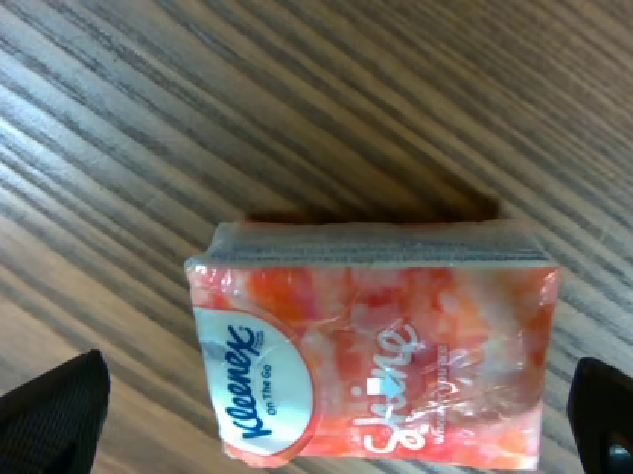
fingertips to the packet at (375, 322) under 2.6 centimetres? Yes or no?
yes
